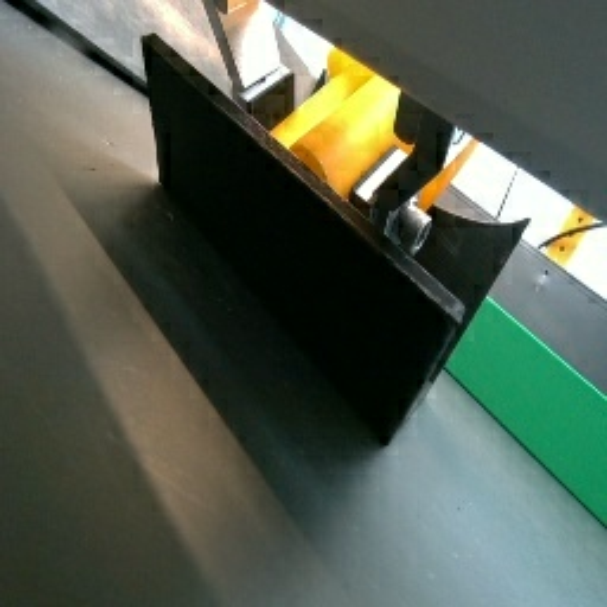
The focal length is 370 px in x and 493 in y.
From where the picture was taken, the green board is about 246 millimeters away.
